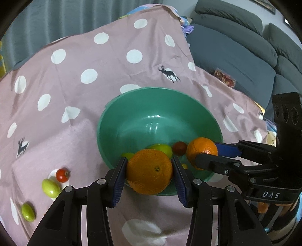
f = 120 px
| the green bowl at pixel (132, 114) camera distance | 10 inches |
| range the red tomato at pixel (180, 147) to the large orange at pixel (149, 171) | 5 inches |
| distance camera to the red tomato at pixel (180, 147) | 9 inches |
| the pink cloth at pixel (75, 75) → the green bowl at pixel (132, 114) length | 12 inches |
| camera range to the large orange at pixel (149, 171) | 4 inches |
